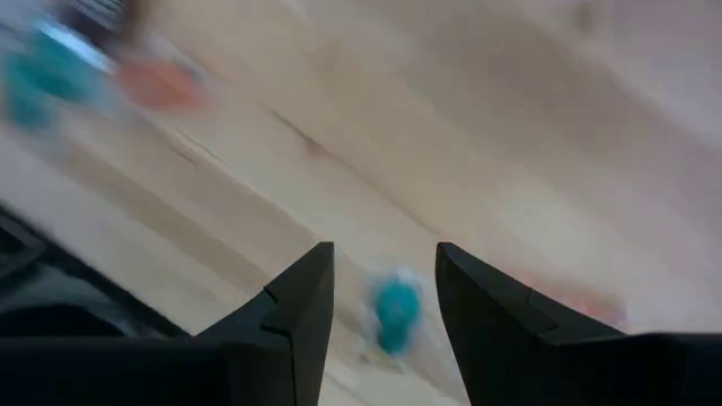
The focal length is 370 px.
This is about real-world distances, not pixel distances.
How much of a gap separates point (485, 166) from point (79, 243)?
0.28 m

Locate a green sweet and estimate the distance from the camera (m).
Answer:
[394,310], 0.202 m

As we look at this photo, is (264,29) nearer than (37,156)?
Yes

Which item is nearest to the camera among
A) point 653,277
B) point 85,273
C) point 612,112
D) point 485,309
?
point 485,309

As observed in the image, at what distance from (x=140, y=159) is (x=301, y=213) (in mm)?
103

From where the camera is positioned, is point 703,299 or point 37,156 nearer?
point 703,299

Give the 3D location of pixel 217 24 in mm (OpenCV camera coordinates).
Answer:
(-64, -80, 165)

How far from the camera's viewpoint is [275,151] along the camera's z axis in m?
0.18

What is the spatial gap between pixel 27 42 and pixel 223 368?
0.815 ft

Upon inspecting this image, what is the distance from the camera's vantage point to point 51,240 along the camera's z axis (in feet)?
0.86

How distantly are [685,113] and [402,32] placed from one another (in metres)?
0.10

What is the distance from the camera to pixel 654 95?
0.421 feet

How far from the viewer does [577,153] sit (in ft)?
0.47

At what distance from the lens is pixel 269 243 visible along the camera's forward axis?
21.0 cm

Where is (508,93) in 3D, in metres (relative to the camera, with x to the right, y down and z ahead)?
(0.058, -0.042, 0.142)

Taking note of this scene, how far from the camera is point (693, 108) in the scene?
4.99 inches

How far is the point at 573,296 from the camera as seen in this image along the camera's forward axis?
6.63 inches

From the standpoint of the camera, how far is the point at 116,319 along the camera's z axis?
0.27 m
